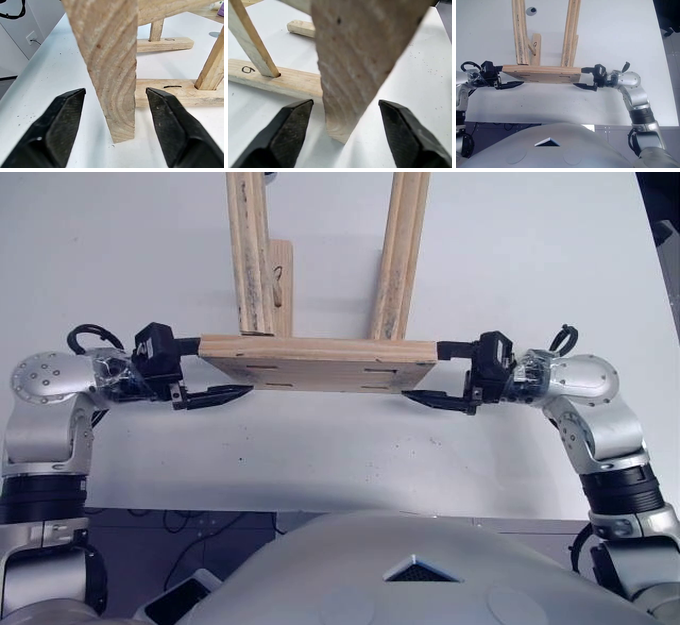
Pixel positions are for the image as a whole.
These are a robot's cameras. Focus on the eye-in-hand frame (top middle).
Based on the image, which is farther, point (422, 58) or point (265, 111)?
point (422, 58)

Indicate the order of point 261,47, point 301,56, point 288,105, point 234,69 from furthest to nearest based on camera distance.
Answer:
1. point 301,56
2. point 234,69
3. point 261,47
4. point 288,105

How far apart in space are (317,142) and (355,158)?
47mm

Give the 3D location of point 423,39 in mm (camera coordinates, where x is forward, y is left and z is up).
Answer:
(291, -219, 144)

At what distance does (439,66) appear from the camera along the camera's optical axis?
227mm

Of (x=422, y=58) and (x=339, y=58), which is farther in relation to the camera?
(x=422, y=58)

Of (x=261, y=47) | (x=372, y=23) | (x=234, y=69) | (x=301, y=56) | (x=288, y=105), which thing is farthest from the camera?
(x=301, y=56)

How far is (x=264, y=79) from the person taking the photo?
14.4 cm

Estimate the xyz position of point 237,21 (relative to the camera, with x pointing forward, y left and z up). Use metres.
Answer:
(0.091, 0.094, 0.063)

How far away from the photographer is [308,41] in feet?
0.847

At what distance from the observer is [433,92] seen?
7.27 inches

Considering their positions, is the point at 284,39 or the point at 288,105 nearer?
the point at 288,105

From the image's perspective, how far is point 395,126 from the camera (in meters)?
0.068

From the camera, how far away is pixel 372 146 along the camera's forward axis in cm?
12.9

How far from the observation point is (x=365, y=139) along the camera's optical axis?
0.437 feet

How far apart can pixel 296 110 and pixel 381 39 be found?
0.065m

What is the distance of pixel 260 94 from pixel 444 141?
0.878 ft

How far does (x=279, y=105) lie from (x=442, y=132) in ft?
0.761

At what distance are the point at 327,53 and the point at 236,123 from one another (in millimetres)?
162

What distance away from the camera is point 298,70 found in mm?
143

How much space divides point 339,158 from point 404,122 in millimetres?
92

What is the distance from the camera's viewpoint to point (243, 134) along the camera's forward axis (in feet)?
0.426

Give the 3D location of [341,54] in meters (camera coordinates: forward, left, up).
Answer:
(0.062, 0.001, 0.022)
